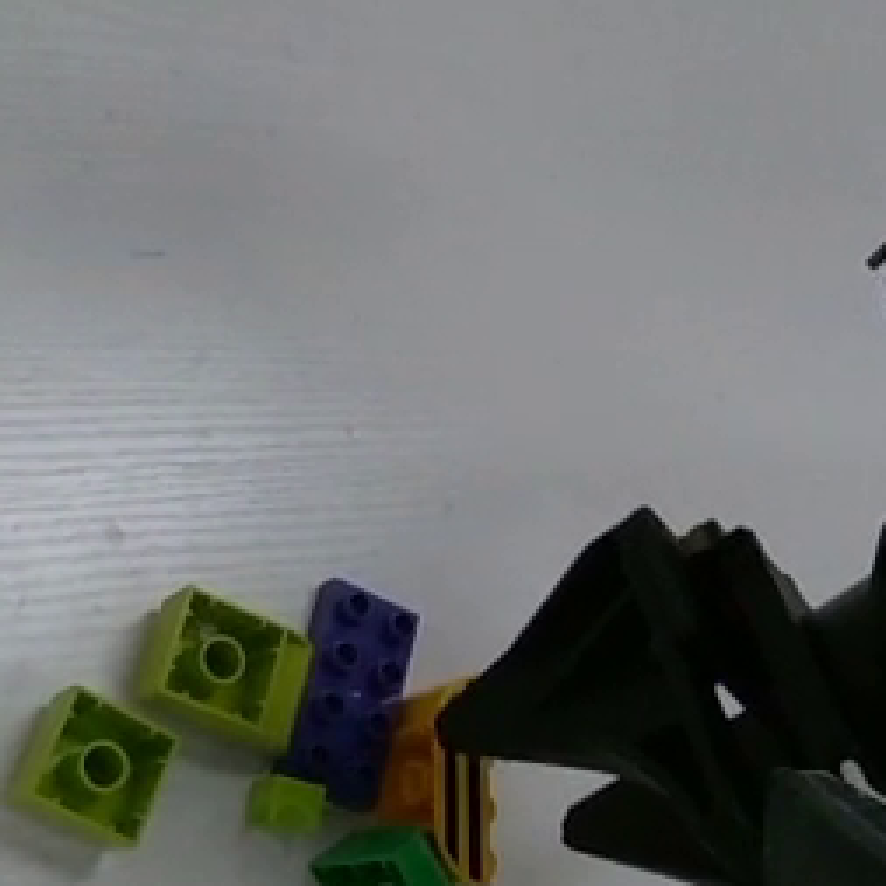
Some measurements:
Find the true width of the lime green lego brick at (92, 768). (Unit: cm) 3.5 centimeters
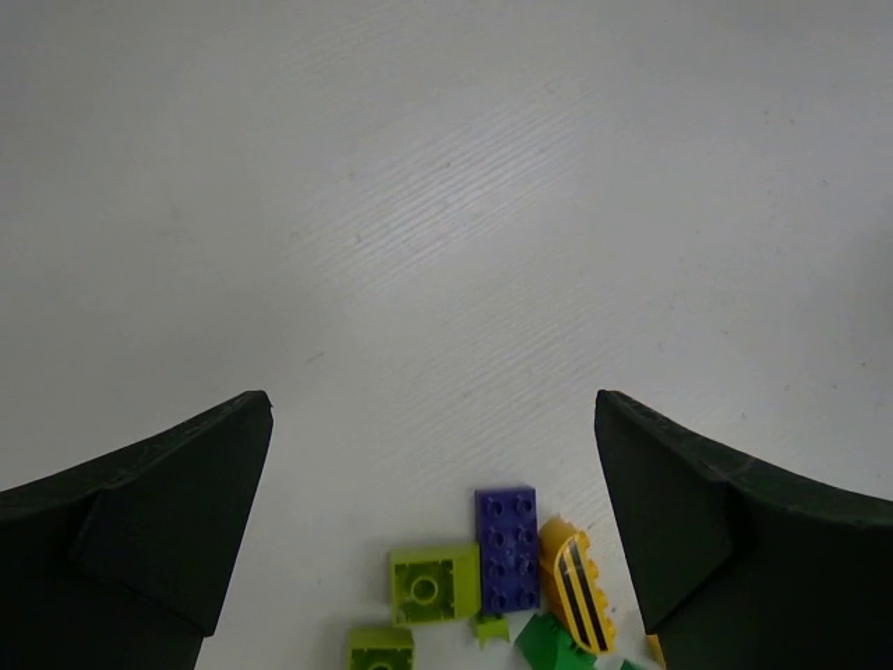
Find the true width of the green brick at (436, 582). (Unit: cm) 4.4 centimeters
